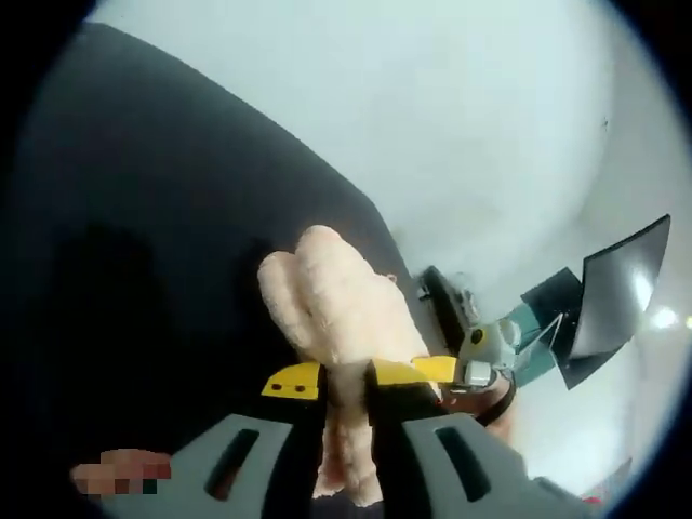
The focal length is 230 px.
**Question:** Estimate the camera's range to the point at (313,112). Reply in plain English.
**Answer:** The point at (313,112) appears at a camera distance of 49.9 centimeters.

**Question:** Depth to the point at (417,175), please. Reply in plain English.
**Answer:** Relative to the camera, the point at (417,175) sits at a depth of 72.1 centimeters.

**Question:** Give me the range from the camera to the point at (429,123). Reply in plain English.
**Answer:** From the lens, the point at (429,123) is about 58.1 centimeters away.

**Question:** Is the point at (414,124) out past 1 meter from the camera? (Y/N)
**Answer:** N

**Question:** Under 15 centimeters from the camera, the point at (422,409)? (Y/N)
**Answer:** Y

